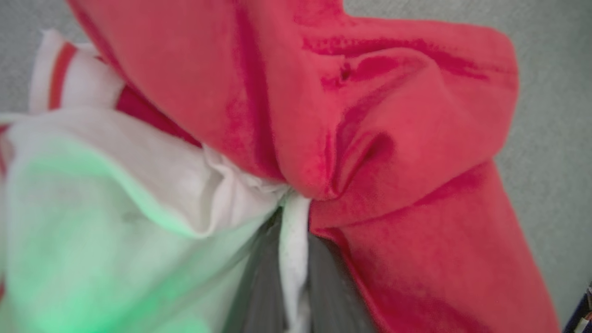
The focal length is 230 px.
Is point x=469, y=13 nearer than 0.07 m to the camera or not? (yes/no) no
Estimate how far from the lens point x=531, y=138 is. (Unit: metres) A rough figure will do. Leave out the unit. 0.12
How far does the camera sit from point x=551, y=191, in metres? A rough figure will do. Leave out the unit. 0.12
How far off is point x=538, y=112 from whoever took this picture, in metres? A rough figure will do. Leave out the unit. 0.12
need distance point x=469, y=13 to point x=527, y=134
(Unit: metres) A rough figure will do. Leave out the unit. 0.07
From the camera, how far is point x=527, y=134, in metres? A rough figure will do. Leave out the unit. 0.12
